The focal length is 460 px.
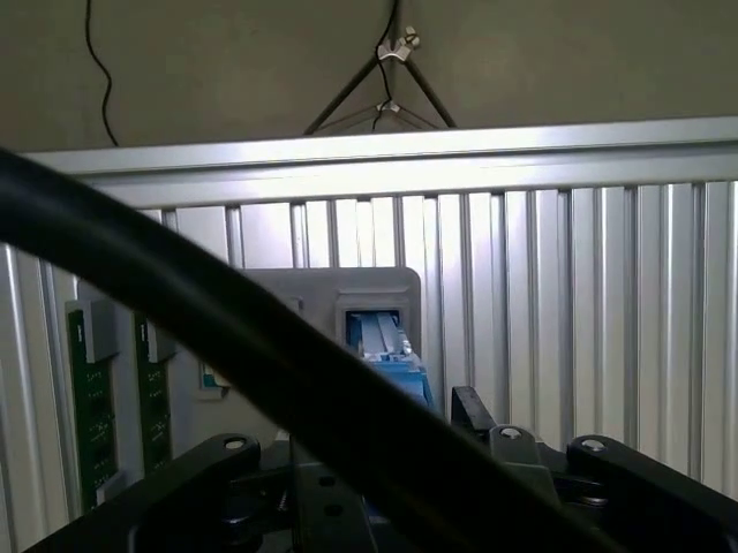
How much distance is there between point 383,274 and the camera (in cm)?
27.0

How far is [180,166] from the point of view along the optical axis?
0.273 metres

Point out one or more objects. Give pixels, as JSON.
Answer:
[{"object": "thick black cable", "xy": [173, 301]}]

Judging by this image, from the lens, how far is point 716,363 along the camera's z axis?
0.916ft

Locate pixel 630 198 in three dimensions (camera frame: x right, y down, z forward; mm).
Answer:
(159, -50, 274)

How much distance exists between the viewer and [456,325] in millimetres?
278

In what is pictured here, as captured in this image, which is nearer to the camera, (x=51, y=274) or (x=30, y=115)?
(x=51, y=274)

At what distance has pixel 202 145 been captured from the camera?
27.2 cm

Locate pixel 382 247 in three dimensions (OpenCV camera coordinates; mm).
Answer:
(8, -21, 275)

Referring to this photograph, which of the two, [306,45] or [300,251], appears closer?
[300,251]

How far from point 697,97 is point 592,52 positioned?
28.0 cm

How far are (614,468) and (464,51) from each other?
1.185m

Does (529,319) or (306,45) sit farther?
(306,45)

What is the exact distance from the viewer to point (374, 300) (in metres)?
0.249

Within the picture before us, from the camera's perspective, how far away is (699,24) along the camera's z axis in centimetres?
109.4

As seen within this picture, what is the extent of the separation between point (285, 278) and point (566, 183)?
0.178 m

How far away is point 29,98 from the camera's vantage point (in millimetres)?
1093

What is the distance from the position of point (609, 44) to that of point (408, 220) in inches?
44.87
